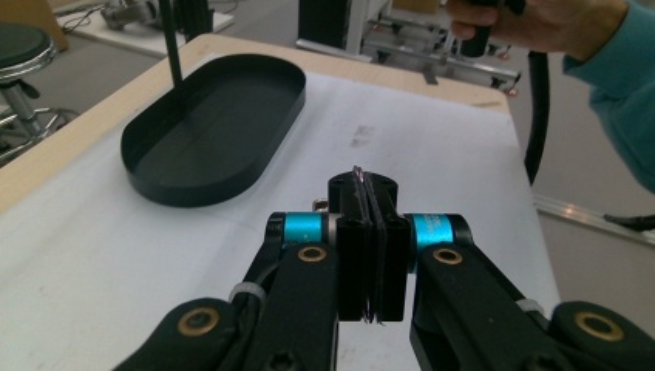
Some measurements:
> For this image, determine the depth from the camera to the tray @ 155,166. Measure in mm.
366 millimeters
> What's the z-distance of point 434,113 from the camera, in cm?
50.9 centimeters
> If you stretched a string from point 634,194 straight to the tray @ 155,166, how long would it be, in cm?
191.2 centimeters
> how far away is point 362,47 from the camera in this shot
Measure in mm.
2021 millimeters
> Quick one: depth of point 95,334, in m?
0.239 meters
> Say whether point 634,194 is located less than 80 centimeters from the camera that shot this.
nope
